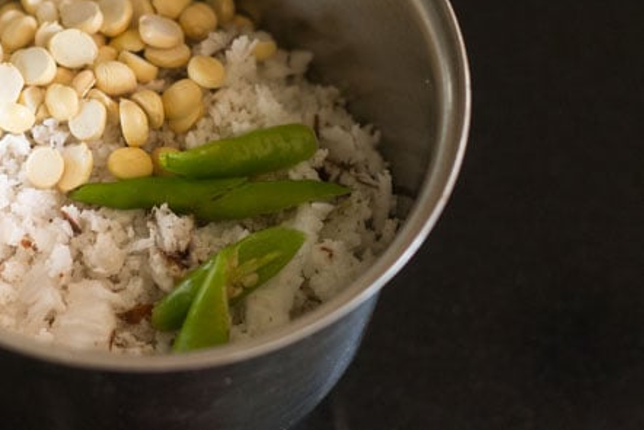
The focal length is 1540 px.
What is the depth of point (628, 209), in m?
0.30
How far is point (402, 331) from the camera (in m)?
0.28
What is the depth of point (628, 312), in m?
0.29
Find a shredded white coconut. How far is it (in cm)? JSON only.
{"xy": [131, 248], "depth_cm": 27.1}
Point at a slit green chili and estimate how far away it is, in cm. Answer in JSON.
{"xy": [245, 153], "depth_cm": 27.8}
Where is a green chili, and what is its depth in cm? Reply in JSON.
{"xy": [155, 193], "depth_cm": 27.5}
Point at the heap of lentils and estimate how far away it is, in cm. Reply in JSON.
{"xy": [79, 67], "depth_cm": 29.5}
